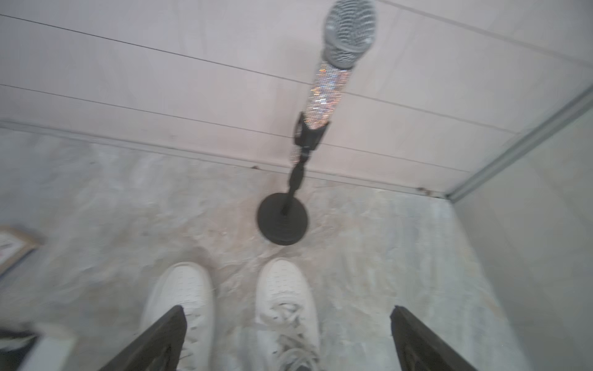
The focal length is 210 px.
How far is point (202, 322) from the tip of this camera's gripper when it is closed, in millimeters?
267

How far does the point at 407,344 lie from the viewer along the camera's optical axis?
80 mm

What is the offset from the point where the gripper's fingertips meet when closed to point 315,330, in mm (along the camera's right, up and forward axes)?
(42, -132, 212)

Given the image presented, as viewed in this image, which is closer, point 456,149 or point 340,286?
point 340,286

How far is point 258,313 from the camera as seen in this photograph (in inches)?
12.62

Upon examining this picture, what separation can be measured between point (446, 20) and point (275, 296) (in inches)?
18.94

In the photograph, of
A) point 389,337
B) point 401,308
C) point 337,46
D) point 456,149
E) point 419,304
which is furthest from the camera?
point 456,149

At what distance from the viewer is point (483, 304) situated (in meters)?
0.442

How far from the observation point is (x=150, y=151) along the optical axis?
487mm

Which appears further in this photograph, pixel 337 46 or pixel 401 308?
pixel 337 46

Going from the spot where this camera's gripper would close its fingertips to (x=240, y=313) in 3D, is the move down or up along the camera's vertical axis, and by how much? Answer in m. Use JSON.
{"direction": "down", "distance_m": 0.127}

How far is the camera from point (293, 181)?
0.366m

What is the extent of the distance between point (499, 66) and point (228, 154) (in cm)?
56.2

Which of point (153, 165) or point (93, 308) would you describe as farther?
point (153, 165)

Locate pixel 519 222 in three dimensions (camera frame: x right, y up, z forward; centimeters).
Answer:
(49.0, -4.9, 43.7)

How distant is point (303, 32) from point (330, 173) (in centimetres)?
30.8

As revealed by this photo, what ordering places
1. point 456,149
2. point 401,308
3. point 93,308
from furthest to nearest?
1. point 456,149
2. point 93,308
3. point 401,308

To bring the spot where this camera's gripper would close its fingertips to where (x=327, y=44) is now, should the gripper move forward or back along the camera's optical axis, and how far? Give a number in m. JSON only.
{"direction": "forward", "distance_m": 0.109}

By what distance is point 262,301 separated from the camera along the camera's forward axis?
0.330 metres

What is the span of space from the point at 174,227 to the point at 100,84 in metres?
0.299

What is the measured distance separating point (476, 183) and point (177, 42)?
70.9 centimetres

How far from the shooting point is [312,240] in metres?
0.443

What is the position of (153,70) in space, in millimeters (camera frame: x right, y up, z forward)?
(-249, 219, 389)

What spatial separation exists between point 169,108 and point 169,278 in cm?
32.3

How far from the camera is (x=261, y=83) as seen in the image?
408mm

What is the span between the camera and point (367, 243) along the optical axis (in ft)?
1.530

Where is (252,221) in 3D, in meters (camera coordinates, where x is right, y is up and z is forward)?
(-0.074, -0.050, 0.439)
